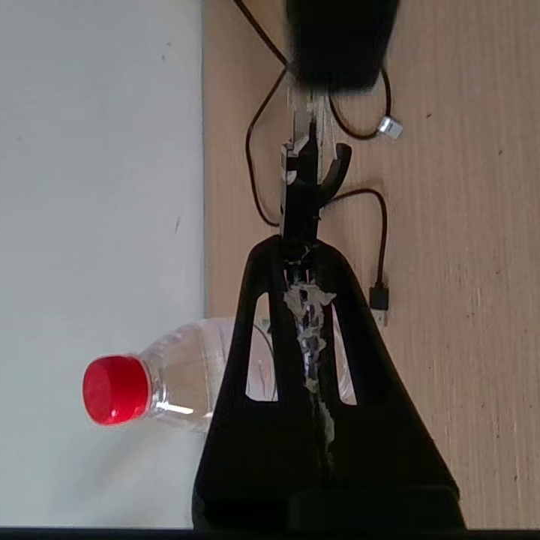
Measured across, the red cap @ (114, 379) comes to 0.031 meters.
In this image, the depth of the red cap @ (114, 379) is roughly 0.233 meters.
